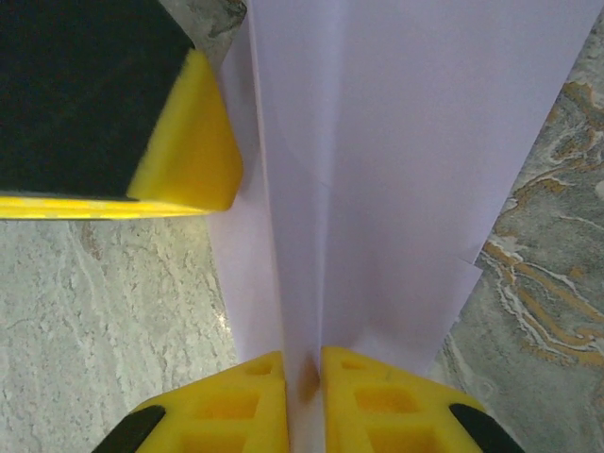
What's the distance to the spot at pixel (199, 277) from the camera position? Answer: 117 millimeters
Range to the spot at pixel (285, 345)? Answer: 108 millimeters
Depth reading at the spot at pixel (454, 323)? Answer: 92 millimeters
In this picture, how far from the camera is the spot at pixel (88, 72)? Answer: 65 millimeters
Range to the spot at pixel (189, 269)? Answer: 119 millimeters
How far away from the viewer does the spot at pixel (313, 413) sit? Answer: 96 millimeters
